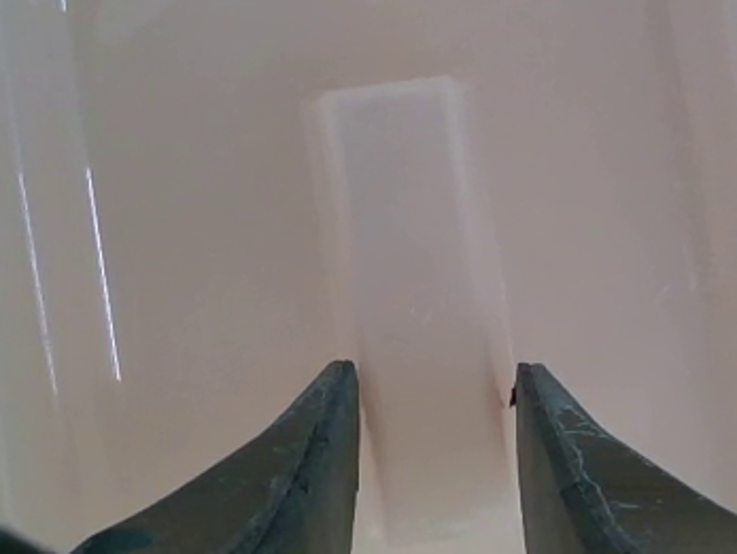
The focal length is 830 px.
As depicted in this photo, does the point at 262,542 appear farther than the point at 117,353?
No

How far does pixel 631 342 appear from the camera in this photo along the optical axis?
203 millimetres

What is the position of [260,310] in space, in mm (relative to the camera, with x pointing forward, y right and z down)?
(210, -27, 9)

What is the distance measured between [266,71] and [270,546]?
152 millimetres

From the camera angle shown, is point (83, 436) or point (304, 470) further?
point (83, 436)

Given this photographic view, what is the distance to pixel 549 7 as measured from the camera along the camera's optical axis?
19.9cm

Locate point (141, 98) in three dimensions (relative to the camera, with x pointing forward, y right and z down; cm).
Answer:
(20.9, -5.6, -4.4)

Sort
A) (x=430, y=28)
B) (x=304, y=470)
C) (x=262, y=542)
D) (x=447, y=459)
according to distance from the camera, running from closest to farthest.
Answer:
(x=262, y=542), (x=304, y=470), (x=447, y=459), (x=430, y=28)

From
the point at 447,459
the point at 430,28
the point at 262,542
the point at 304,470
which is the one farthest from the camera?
the point at 430,28

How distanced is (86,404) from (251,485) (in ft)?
0.428

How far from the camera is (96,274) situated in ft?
0.693

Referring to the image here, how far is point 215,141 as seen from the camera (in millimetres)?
209

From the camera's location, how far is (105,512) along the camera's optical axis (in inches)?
8.25

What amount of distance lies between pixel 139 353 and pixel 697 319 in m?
0.141

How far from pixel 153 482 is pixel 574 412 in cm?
13.4

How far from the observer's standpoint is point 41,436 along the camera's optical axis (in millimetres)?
204

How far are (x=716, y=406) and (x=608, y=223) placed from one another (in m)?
0.054

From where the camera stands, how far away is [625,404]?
204mm

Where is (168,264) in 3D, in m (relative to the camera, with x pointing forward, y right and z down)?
(0.212, -0.050, -0.003)

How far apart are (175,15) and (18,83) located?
4.0 centimetres

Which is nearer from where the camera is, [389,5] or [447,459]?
[447,459]

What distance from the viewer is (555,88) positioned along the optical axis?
0.200 metres

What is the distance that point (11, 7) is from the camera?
202 millimetres
